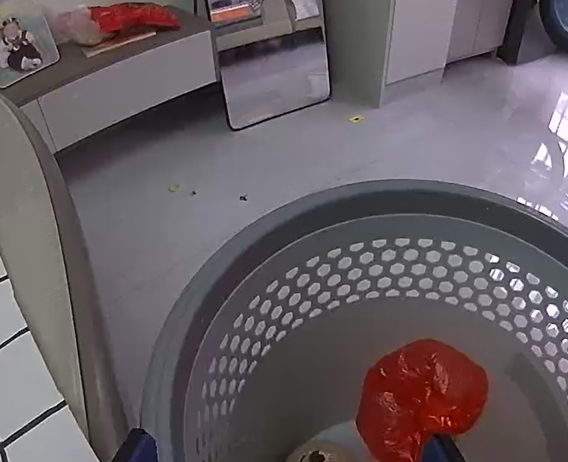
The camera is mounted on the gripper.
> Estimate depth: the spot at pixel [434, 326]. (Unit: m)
Its depth is about 0.318 m.
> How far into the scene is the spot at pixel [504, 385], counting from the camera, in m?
0.306 m, roughly.
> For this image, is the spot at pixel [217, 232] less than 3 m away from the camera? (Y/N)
Y
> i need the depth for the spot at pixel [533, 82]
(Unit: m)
I'd say 1.923 m.
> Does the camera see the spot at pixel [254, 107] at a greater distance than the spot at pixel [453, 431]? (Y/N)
Y
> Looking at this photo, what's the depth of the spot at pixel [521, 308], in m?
It's roughly 0.275 m from the lens.
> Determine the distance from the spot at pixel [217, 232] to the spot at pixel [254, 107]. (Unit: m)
0.540 m
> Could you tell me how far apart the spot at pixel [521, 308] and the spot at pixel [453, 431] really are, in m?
Looks like 0.096 m.
